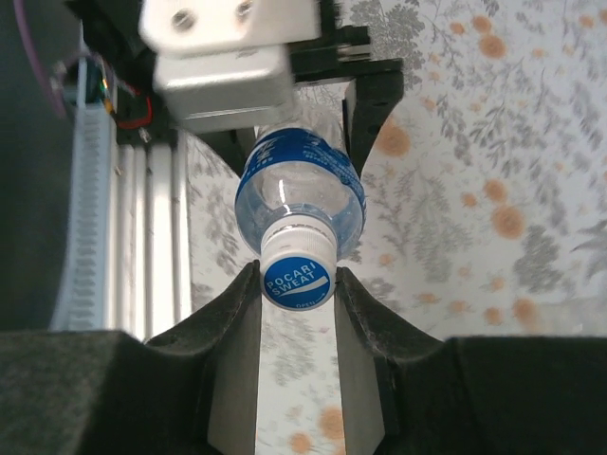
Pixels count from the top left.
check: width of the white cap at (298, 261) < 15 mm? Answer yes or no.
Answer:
No
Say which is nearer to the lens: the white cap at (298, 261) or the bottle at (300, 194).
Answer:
The white cap
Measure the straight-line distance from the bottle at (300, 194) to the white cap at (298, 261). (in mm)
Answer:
39 mm
